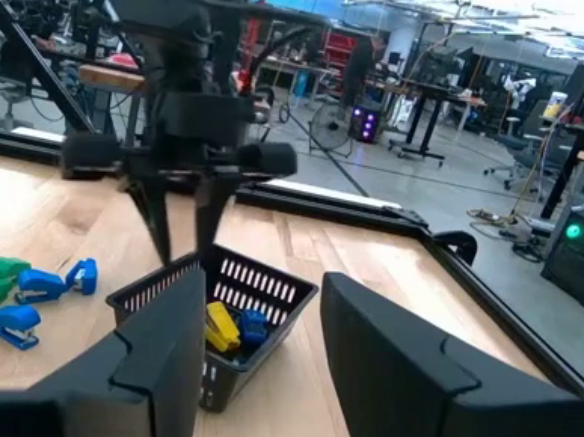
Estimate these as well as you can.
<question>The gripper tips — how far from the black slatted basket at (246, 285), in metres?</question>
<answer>0.346</answer>
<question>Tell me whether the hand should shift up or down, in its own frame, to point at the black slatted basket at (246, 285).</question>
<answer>down</answer>
